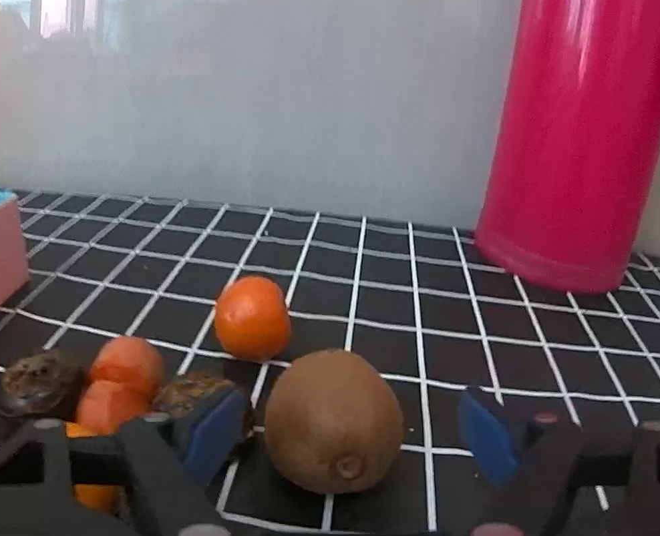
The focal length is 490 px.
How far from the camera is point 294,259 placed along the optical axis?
35.4 cm

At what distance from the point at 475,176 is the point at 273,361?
11.23 inches

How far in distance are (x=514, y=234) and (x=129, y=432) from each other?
1.108 ft

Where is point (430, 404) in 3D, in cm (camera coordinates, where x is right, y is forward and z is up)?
(4.8, 23.2, -6.6)

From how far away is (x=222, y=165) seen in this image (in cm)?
46.0

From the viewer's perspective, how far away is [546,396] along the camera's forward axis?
240 millimetres

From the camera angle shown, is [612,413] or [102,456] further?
[612,413]

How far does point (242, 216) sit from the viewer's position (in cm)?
41.4

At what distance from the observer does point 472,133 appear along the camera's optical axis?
427 millimetres

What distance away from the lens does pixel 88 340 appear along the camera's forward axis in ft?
0.811

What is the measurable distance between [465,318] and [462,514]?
0.496ft

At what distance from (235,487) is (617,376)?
226mm

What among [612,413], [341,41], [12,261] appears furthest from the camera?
[341,41]

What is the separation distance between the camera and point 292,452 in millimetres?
164

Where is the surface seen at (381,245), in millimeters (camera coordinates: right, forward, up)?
(41, 389, 18)

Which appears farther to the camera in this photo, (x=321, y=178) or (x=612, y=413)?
(x=321, y=178)

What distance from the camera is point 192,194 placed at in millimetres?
474

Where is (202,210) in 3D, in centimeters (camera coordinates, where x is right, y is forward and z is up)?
(-11.0, 41.8, 4.9)

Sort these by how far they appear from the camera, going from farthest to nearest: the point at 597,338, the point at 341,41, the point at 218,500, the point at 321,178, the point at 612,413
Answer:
the point at 321,178 > the point at 341,41 > the point at 597,338 > the point at 612,413 > the point at 218,500

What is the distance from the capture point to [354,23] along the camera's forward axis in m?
0.394

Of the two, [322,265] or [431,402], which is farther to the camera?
[322,265]

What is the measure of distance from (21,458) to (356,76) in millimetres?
405

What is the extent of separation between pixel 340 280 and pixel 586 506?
214 mm
